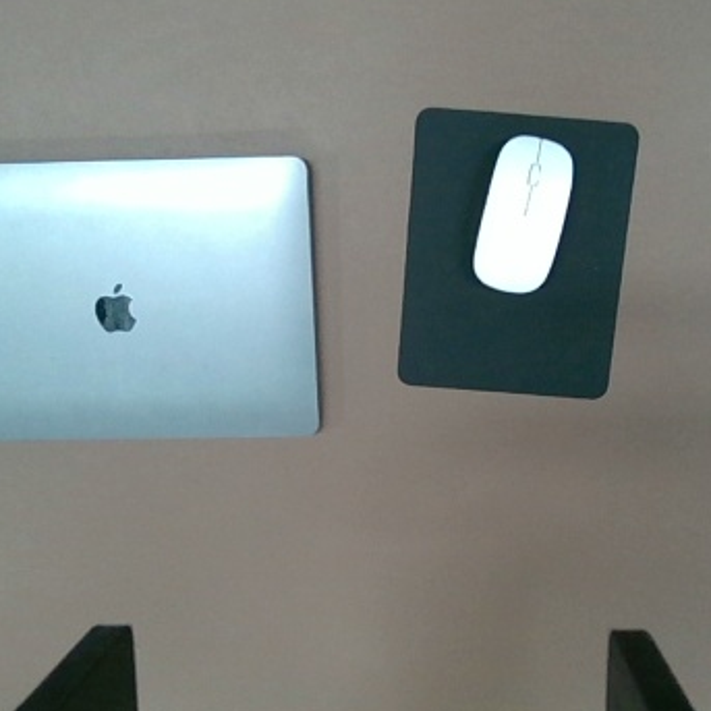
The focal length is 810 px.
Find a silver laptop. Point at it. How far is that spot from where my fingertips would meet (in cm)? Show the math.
Where the fingertips would meet: at (370, 671), depth ~ 16.4 cm
Silver laptop: at (104, 297), depth ~ 60.7 cm
Ahead = object depth - fingertip depth = 60.7 - 16.4 = 44.3 cm
Right of the fingertips ~ -22.9 cm
Down from the fingertips ~ -11.5 cm
Total distance = sqrt(ahead**2 + right**2 + down**2) = sqrt(44.3**2 + (-22.9)**2 + (-11.5)**2) = 51.2 cm
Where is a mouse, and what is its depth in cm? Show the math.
Pixel: (527, 202)
Opposite edges: (505, 290), (543, 139)
Size in the image = sqrt((543 - 505)**2 + (290 - 139)**2) = 156 px
Physical size ~ 11.1 cm
Distance = focal length * physical size / size in the image = 810 * 11.1 / 156 = 57.6 cm
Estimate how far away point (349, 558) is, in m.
0.663
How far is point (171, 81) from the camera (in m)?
0.583
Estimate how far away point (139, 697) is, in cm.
69.2
